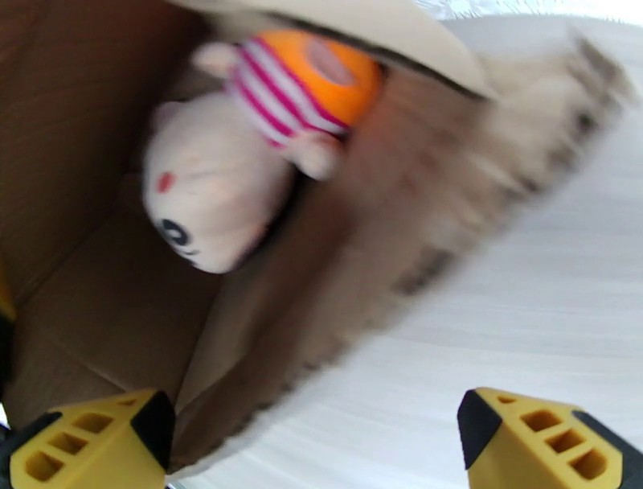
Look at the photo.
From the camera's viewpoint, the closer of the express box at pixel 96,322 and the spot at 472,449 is the spot at 472,449.
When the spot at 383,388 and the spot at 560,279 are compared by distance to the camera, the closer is the spot at 560,279.
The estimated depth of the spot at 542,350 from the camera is 20.7 centimeters.
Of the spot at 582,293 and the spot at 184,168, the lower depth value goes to the spot at 184,168.
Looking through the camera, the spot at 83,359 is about 17.4 centimeters away.
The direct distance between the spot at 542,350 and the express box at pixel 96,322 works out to 33.2 centimeters.
